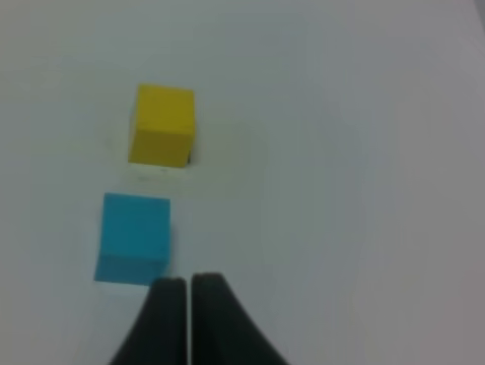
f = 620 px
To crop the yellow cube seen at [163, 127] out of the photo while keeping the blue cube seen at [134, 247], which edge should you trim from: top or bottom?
top

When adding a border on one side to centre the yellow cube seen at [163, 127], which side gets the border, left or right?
left

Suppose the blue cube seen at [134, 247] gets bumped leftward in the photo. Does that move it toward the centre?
no

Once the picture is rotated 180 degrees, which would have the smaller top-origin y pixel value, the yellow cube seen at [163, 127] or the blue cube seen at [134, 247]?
the blue cube

